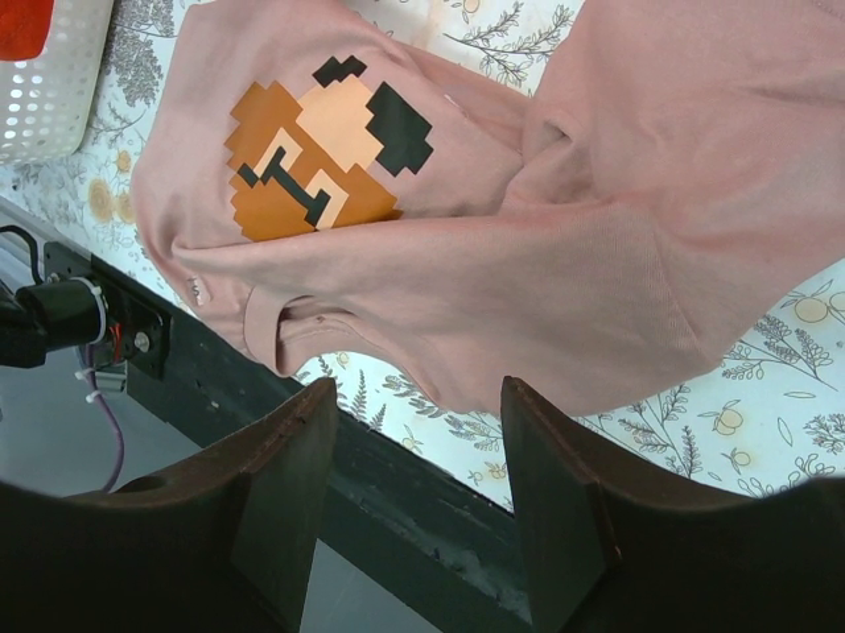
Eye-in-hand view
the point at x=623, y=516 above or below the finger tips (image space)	Below.
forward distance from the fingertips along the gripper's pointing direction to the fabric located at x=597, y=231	2 inches.
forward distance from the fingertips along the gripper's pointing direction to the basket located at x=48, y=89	12 inches.
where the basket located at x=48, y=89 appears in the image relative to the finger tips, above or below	Above.
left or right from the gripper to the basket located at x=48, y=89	Left.
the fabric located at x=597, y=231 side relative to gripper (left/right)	Right.
